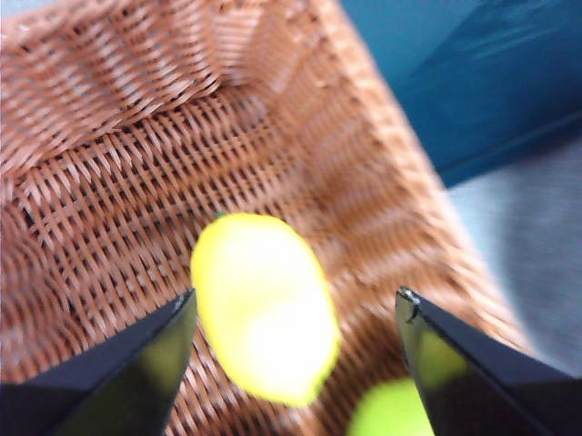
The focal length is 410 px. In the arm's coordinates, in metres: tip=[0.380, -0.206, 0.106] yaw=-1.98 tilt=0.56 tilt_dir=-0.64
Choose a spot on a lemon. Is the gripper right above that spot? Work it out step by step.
Lemon: pixel (265, 306)
Where the gripper would land: (288, 301)
Offset right in the image ≈ -0.009 m
Offset up in the image ≈ -0.002 m
Image right, in the arm's axes = (cos(yaw), sin(yaw)) = (cos(-1.98), sin(-1.98)) = (-0.398, -0.917)
Image up, in the arm's axes = (-sin(yaw), cos(yaw)) = (0.917, -0.398)
Move = offset right · image right + offset up · image up = -0.009 · (-0.398, -0.917) + (-0.002) · (0.917, -0.398) = (0.002, 0.009) m
Target = tip + move = (0.380, -0.206) + (0.002, 0.009) = (0.382, -0.197) m
Length of the move = √(0.002² + 0.009²) = 0.009 m
Lined up (within 0.02 m)? 0.009 < 0.02, so yes
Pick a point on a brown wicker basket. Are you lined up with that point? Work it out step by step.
Brown wicker basket: pixel (156, 115)
Where the gripper would land: (288, 301)
Offset right in the image ≈ -0.063 m
Offset up in the image ≈ 0.095 m
Image right, in the arm's axes = (cos(yaw), sin(yaw)) = (cos(-1.98), sin(-1.98)) = (-0.398, -0.917)
Image up, in the arm's axes = (-sin(yaw), cos(yaw)) = (0.917, -0.398)
Move = offset right · image right + offset up · image up = -0.063 · (-0.398, -0.917) + 0.095 · (0.917, -0.398) = (0.112, 0.020) m
Target = tip + move = (0.380, -0.206) + (0.112, 0.020) = (0.492, -0.186) m
Length of the move = √(0.112² + 0.020²) = 0.114 m
Lined up (within 0.02 m)? 0.114 ≥ 0.02, so no
